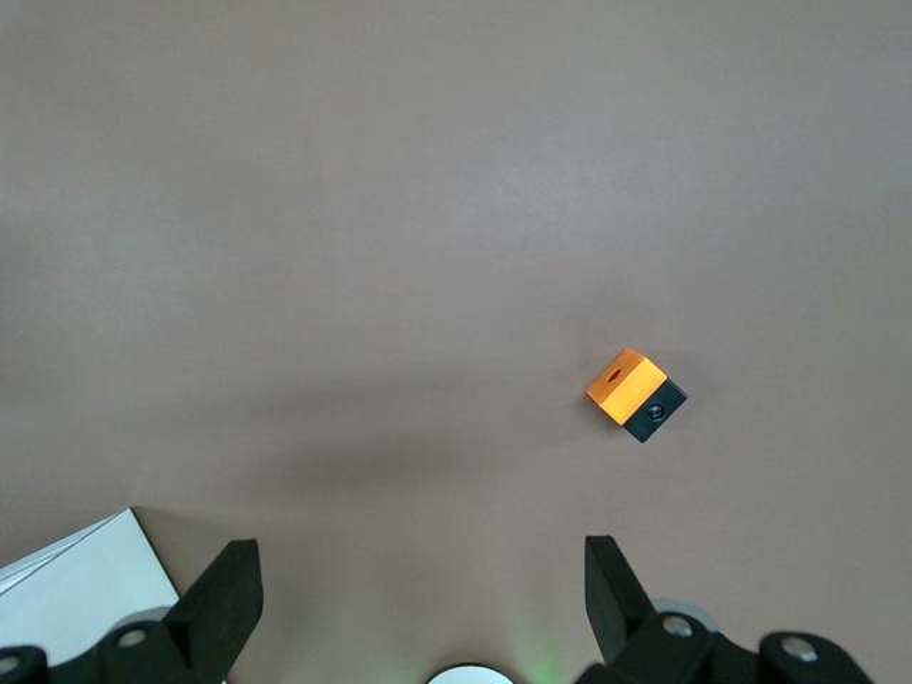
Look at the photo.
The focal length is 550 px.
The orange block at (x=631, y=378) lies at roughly 58.3 centimeters from the camera.
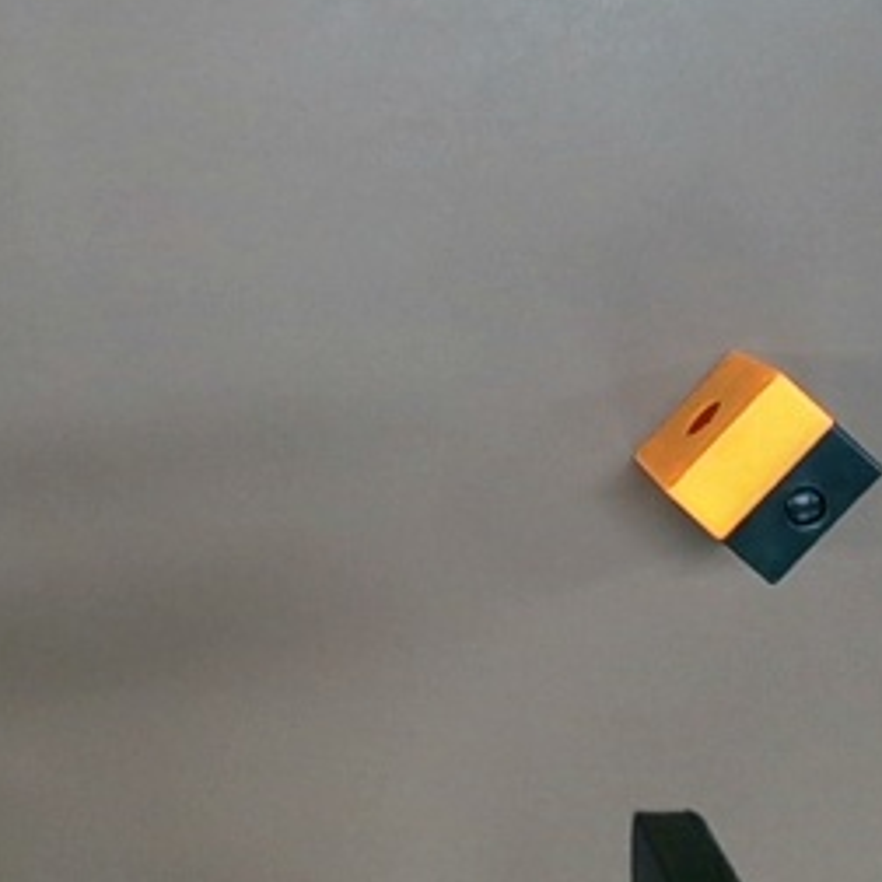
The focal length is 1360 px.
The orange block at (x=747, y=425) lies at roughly 58.3 centimeters from the camera.
